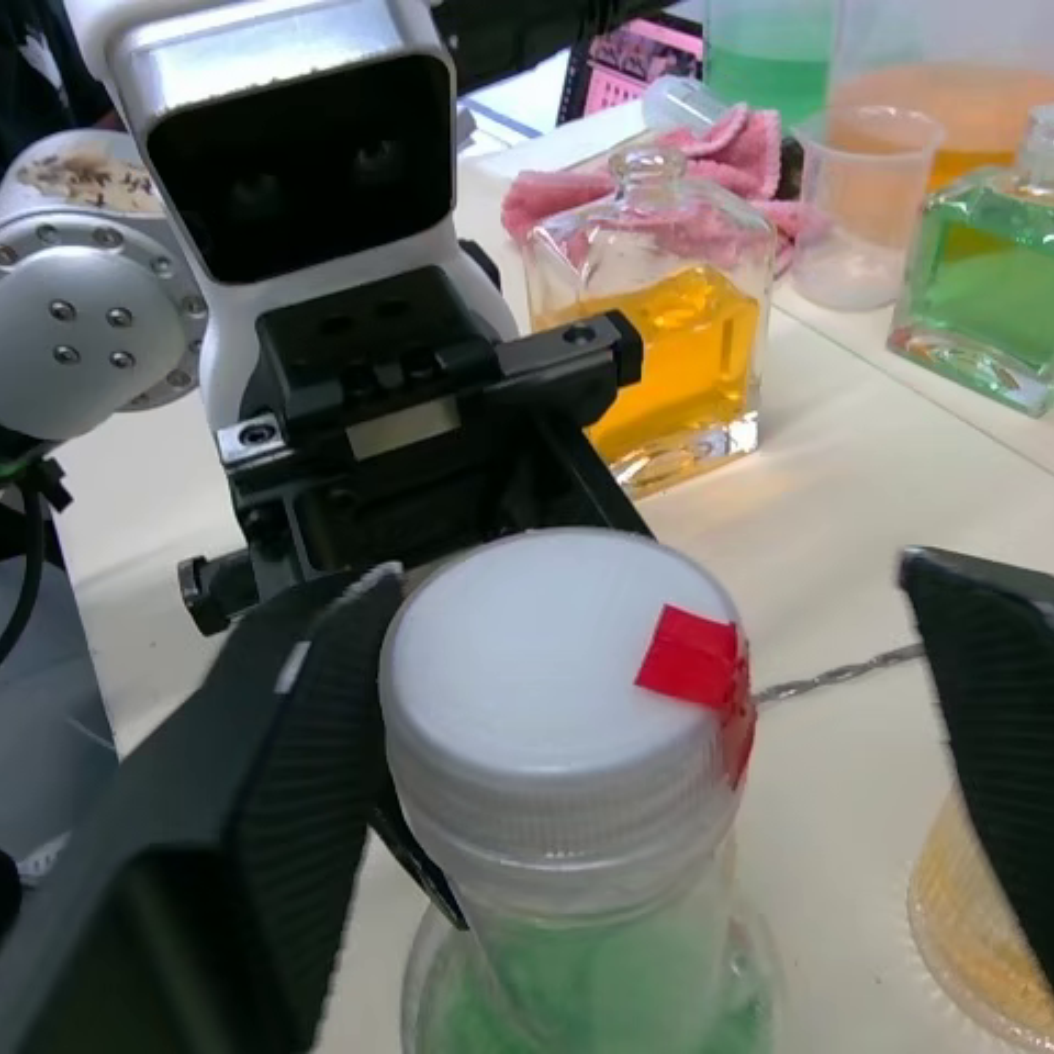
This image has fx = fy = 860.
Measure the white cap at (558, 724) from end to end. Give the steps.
Real size ≈ 4.1 cm
Endpoints: (556, 910), (561, 530)
Size in pixels = √((561 - 556)² + (910 - 530)²) = 380 px
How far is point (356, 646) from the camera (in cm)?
8.8
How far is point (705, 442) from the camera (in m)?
0.388
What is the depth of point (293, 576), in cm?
14.1
